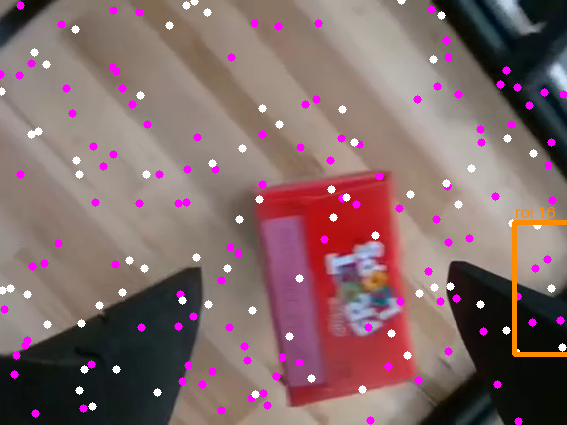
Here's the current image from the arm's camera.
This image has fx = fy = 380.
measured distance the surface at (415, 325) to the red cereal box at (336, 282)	15.7 cm
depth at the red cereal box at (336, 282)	11.9 cm
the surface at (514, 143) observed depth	24.4 cm
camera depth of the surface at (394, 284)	12.1 cm
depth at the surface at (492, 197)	24.6 cm
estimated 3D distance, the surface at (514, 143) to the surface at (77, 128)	27.1 cm
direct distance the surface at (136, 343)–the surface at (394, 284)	8.1 cm
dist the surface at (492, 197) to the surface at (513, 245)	3.5 cm
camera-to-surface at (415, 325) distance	24.9 cm
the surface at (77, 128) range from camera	22.4 cm
